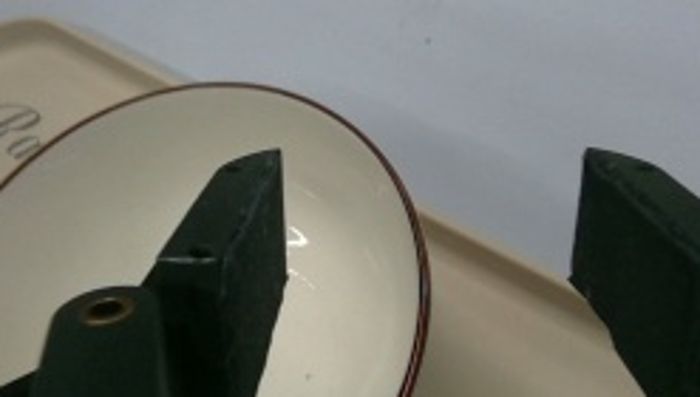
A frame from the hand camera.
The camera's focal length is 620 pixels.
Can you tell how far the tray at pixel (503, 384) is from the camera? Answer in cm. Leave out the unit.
17.0
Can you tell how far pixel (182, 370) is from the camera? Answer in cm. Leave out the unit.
7.4
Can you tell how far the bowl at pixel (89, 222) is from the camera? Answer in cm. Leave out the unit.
15.9
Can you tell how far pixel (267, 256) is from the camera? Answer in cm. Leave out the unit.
9.1
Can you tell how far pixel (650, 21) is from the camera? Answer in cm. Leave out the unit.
22.5
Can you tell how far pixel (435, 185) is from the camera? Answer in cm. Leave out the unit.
20.7
